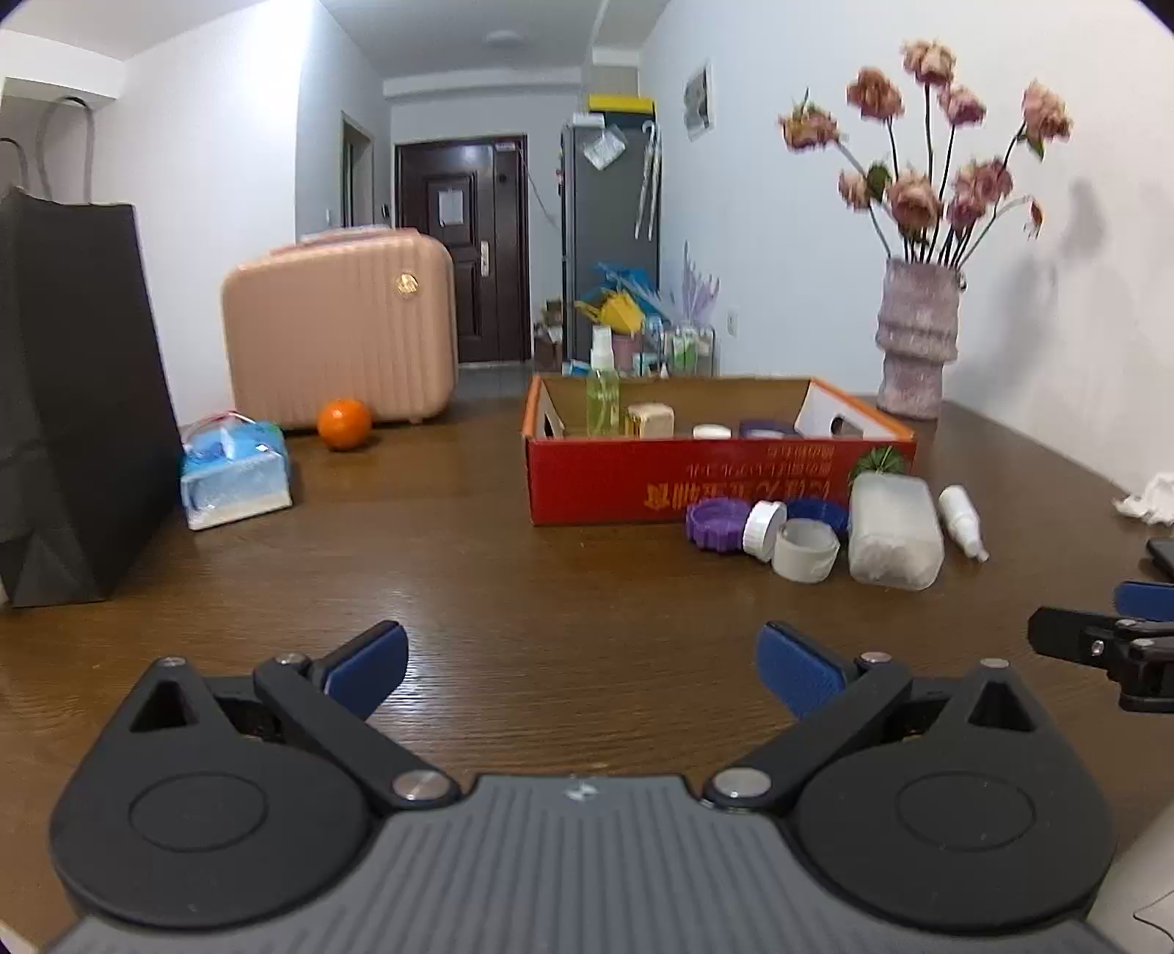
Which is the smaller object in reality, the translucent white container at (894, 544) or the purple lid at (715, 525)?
purple lid
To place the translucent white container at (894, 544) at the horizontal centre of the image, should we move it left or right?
left
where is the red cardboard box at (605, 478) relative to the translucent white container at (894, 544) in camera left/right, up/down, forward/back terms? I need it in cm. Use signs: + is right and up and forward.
[-18.8, +4.4, +8.5]
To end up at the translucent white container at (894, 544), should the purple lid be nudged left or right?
right
